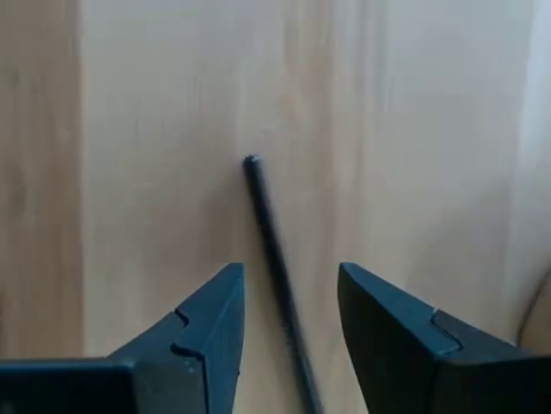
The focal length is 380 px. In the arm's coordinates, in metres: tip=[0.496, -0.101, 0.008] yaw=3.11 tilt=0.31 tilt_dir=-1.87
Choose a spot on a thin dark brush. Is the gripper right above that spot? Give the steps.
Thin dark brush: at (272, 251)
Going straight down, the gripper lands at: (296, 275)
Error right in the image ≈ -0.007 m
Error up in the image ≈ 0.007 m
Image right, in the arm's axes = (cos(yaw), sin(yaw)) = (cos(3.11), sin(3.11)) = (-1.000, 0.032)
Image up, in the arm's axes = (-sin(yaw), cos(yaw)) = (-0.032, -1.000)
Move = error right × image right + error up × image up = -0.007 × (-1.000, 0.032) + 0.007 × (-0.032, -1.000) = (0.007, -0.007) m
New position = tip + move = (0.496, -0.101) + (0.007, -0.007) = (0.503, -0.108) m
Length of the move = √(0.007² + (-0.007)²) = 0.010 m
Lined up (within 0.02 m)? 0.010 < 0.02, so yes
